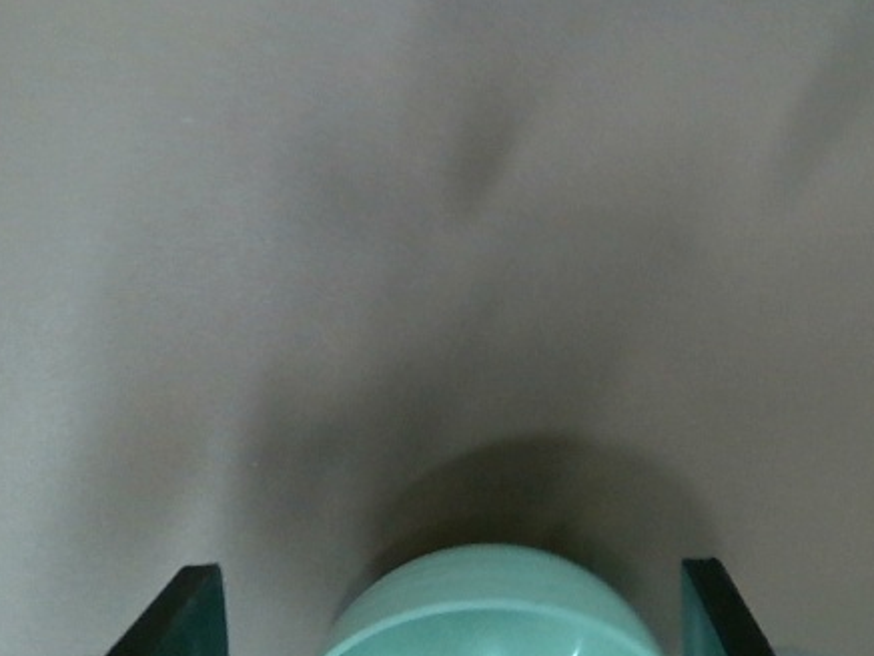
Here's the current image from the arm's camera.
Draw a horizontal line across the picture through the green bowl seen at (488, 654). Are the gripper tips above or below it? above
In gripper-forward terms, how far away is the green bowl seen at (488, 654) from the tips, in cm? 12.7
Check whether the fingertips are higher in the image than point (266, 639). yes
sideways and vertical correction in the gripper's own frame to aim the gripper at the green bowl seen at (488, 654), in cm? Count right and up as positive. 0.4, -9.9
